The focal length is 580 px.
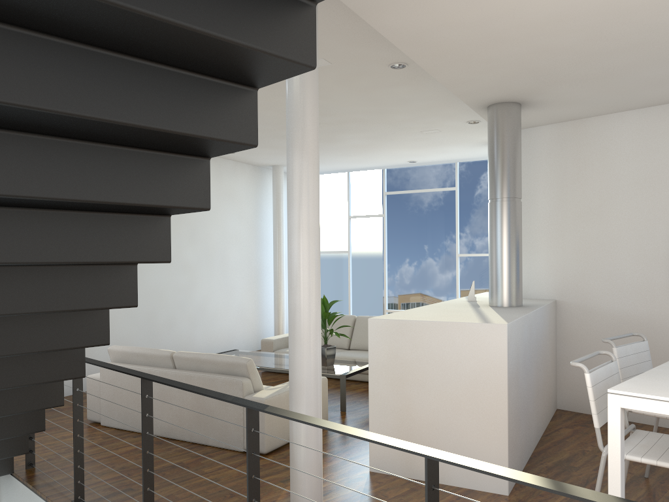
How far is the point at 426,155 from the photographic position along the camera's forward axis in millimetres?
6888

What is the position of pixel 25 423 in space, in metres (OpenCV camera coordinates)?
(-1.50, 0.77, 2.81)

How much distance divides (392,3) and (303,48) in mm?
1063

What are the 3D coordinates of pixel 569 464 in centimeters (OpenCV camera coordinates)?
(133, 112, 327)

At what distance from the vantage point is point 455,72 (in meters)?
3.22

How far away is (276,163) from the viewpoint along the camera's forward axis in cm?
733

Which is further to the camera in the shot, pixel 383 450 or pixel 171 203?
pixel 383 450

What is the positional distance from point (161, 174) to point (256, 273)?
586cm

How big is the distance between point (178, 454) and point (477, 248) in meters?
4.93

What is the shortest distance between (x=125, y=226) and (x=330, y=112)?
3250 millimetres

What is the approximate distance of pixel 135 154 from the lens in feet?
5.45

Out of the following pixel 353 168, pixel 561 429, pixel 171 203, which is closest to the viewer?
pixel 171 203

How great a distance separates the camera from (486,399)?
9.48ft

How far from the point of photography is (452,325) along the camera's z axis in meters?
2.96

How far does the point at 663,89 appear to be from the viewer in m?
3.57

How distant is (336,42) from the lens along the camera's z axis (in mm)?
3292

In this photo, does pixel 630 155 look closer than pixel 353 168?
Yes

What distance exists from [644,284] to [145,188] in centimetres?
360

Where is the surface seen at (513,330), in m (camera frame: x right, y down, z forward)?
(0.91, 0.33, 2.96)

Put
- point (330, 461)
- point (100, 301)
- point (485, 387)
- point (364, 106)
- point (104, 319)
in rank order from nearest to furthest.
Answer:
1. point (100, 301)
2. point (104, 319)
3. point (485, 387)
4. point (330, 461)
5. point (364, 106)

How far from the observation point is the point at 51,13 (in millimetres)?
1148

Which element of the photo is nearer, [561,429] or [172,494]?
[172,494]

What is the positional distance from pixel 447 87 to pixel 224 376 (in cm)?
223
